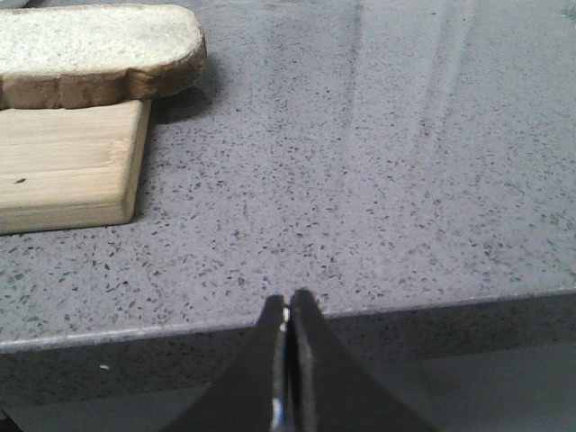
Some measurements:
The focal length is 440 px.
Q1. Distance of the spot at pixel 235,200 relative to the spot at pixel 570,36?
1: 0.142 meters 2: 0.217 meters 3: 0.330 meters 4: 0.093 meters
A1. 3

Q2. Please tell me the depth of the spot at pixel 96,48 as seen from the camera.
1: 0.242 meters 2: 0.355 meters 3: 0.520 meters 4: 0.165 meters
A2. 1

Q3. Compared to the spot at pixel 368,360, how much farther from the lens is the spot at pixel 235,200?
1: 0.032 meters 2: 0.019 meters
A3. 1

